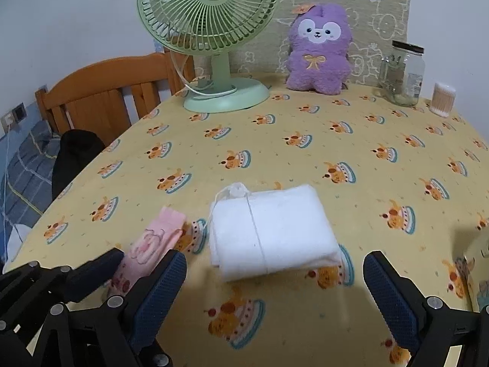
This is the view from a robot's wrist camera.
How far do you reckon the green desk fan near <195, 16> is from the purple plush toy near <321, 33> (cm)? 26.8 cm
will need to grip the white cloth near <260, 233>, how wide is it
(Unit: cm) 8.6 cm
